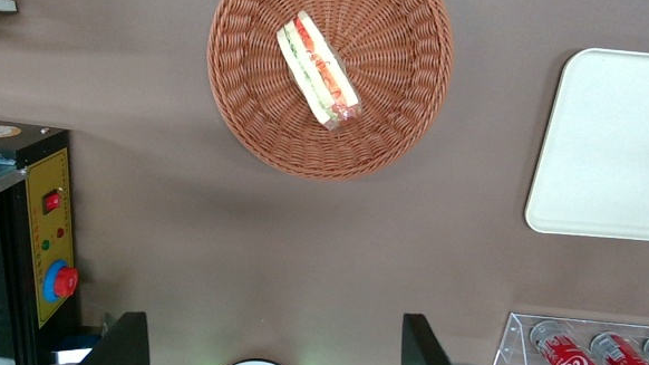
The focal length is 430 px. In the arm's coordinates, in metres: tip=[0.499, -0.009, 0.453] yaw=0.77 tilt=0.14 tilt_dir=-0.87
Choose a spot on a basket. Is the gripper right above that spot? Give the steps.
Basket: pixel (252, 108)
Spot straight below the gripper: (302, 120)
Offset right in the image ≈ -0.065 m
Offset up in the image ≈ 0.019 m
Image right, in the arm's axes = (cos(yaw), sin(yaw)) = (cos(0.77), sin(0.77)) = (0.718, 0.696)
Image up, in the arm's axes = (-sin(yaw), cos(yaw)) = (-0.696, 0.718)
Move = offset right · image right + offset up · image up = -0.065 · (0.718, 0.696) + 0.019 · (-0.696, 0.718) = (-0.060, -0.032) m
Target = tip + move = (0.499, -0.009) + (-0.060, -0.032) = (0.439, -0.041) m
Length of the move = √((-0.060)² + (-0.032)²) = 0.068 m
Lined up (within 0.02 m)? 0.068 ≥ 0.02, so no
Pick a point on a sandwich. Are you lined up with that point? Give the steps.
Sandwich: pixel (317, 70)
Spot straight below the gripper: (302, 120)
Offset right in the image ≈ 0.019 m
Offset up in the image ≈ 0.071 m
Image right, in the arm's axes = (cos(yaw), sin(yaw)) = (cos(0.77), sin(0.77)) = (0.718, 0.696)
Image up, in the arm's axes = (-sin(yaw), cos(yaw)) = (-0.696, 0.718)
Move = offset right · image right + offset up · image up = 0.019 · (0.718, 0.696) + 0.071 · (-0.696, 0.718) = (-0.036, 0.064) m
Target = tip + move = (0.499, -0.009) + (-0.036, 0.064) = (0.463, 0.055) m
Length of the move = √((-0.036)² + 0.064²) = 0.073 m
Lined up (within 0.02 m)? 0.073 ≥ 0.02, so no
